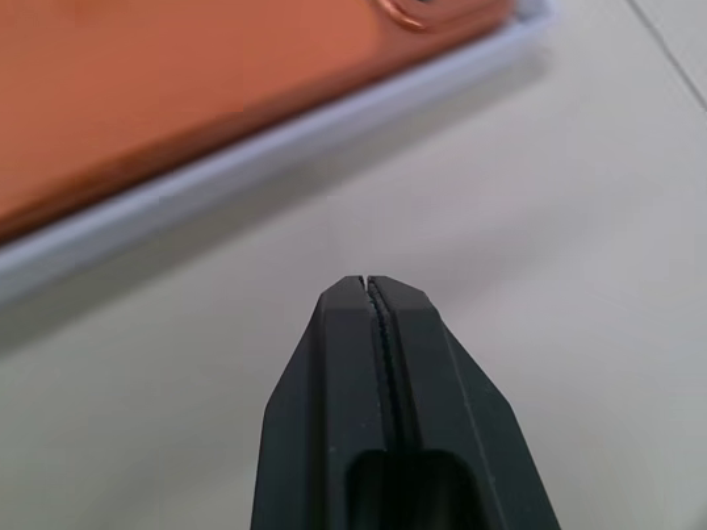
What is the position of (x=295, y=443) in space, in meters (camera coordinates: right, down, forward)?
(-0.007, 0.021, 0.061)

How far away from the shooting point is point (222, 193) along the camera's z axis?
0.121 metres

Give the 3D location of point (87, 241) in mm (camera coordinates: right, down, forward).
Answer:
(-57, -5, 106)

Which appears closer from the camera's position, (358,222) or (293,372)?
(293,372)

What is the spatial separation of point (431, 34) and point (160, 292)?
10.0 cm

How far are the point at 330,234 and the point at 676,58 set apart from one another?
16.0cm

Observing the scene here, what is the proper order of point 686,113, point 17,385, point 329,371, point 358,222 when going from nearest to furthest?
point 329,371, point 17,385, point 358,222, point 686,113

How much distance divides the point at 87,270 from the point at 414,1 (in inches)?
4.32

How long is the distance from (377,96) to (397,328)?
0.273 feet

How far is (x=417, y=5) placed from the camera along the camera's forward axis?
0.142 m

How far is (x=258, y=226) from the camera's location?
0.402 feet

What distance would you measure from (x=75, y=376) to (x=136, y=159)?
0.047 meters

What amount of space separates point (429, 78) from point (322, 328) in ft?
0.319

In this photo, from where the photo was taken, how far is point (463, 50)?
0.151 m

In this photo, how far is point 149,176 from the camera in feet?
0.372

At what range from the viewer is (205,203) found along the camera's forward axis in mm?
119

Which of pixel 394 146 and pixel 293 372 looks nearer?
pixel 293 372

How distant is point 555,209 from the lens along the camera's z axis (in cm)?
15.6

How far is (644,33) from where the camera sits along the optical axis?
0.195 meters

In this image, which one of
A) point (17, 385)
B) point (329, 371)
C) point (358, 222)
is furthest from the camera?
point (358, 222)

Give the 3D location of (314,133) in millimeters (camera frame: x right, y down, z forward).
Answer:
(-10, -33, 130)

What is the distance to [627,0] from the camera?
197 mm
